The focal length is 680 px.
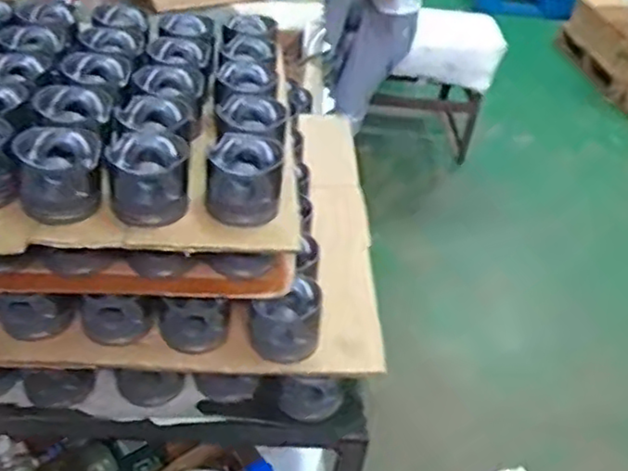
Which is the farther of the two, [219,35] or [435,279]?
[435,279]

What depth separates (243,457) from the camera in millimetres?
1269

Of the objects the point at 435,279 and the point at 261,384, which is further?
the point at 435,279

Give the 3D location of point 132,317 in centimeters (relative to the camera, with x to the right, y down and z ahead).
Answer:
(-21.5, 9.7, 80.1)

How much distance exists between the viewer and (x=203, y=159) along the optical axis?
29.97 inches

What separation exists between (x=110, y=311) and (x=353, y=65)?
2024 mm

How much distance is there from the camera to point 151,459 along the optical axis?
1.147 m

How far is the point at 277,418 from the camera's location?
2.881ft

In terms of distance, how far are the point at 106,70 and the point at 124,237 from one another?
30.9 centimetres

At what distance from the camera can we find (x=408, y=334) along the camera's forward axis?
7.620 ft

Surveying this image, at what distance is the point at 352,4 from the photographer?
2442 millimetres

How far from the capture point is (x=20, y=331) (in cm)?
81.6

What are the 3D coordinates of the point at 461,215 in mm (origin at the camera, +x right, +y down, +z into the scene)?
(579, -78, 2672)

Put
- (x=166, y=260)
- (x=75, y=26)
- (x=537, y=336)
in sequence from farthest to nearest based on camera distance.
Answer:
1. (x=537, y=336)
2. (x=75, y=26)
3. (x=166, y=260)

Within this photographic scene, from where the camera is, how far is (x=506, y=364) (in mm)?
2223

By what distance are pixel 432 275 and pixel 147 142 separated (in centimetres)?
173.0

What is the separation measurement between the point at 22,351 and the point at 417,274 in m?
1.715

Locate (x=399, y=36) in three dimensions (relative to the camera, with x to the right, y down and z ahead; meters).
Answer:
(0.322, -0.750, 2.563)

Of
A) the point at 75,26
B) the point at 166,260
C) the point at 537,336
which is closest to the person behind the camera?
the point at 166,260

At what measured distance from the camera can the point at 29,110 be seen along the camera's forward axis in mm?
790

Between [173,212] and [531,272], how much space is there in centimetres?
183.4

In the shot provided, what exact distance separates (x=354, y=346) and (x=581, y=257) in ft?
5.914

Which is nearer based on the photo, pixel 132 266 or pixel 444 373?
pixel 132 266
